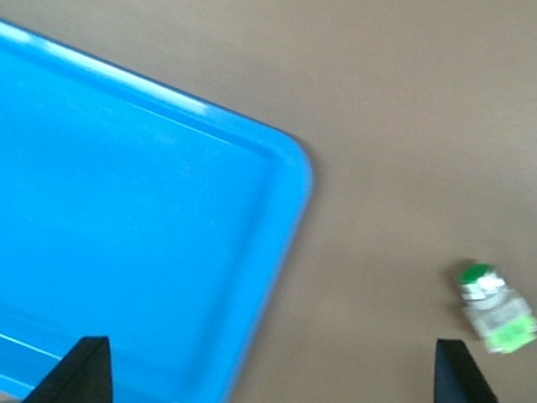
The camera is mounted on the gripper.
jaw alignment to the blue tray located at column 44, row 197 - left by 194 mm, up by 11 mm
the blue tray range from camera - 426 mm
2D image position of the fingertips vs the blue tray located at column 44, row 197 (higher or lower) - lower
